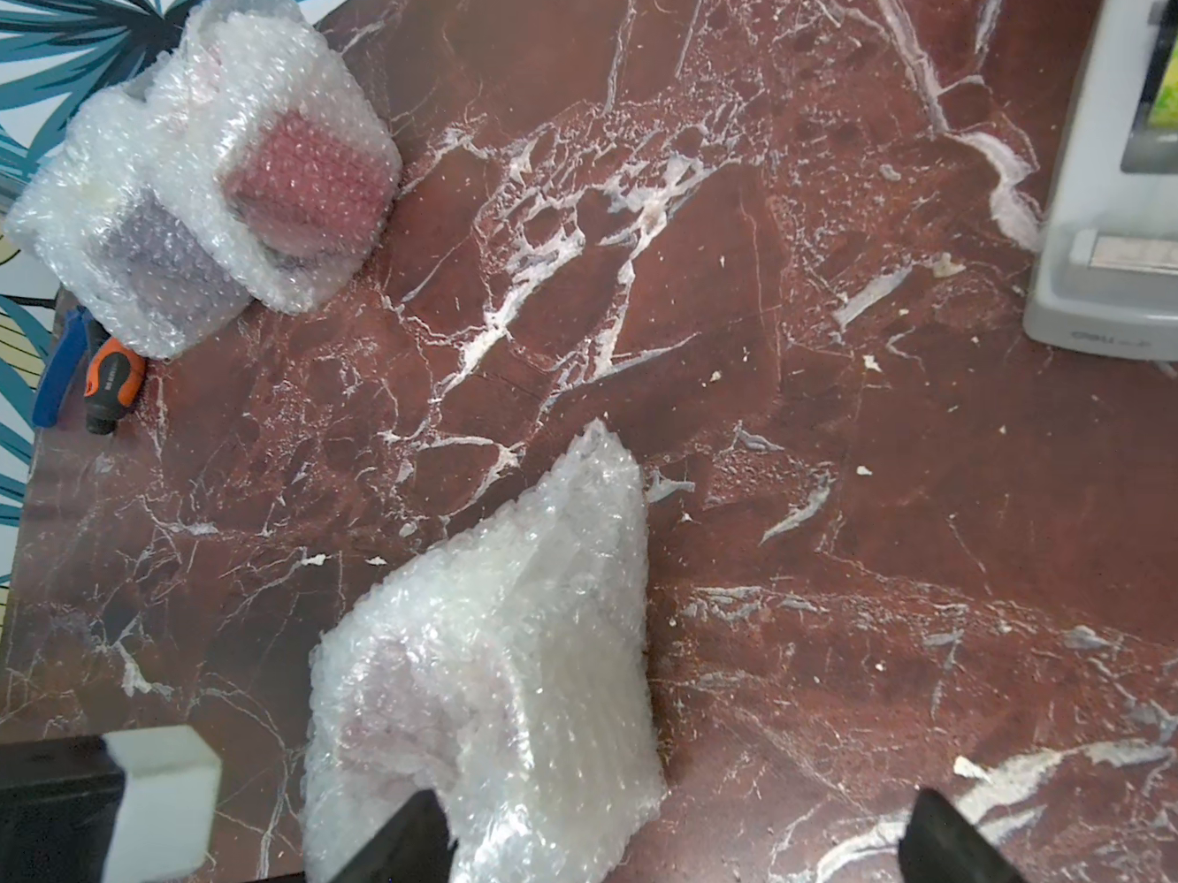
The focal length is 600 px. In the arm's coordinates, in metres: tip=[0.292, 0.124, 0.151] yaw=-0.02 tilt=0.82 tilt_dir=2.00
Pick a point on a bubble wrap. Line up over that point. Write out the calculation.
Bubble wrap: pixel (482, 696)
Spot straight below the gripper: (836, 723)
Gap right in the picture ~ -0.095 m
Gap up in the picture ~ 0.010 m
Picture right, in the arm's axes = (cos(yaw), sin(yaw)) = (cos(-0.02), sin(-0.02)) = (1.000, -0.020)
Picture up, in the arm's axes = (-sin(yaw), cos(yaw)) = (0.020, 1.000)
Move = gap right * picture right + gap up * picture up = -0.095 * (1.000, -0.020) + 0.010 * (0.020, 1.000) = (-0.095, 0.012) m
Goal = tip + move = (0.292, 0.124) + (-0.095, 0.012) = (0.197, 0.136) m
Length of the move = sqrt((-0.095)**2 + 0.012**2) = 0.096 m
Already lined up (within 0.02 m)? 0.096 >= 0.02, so no
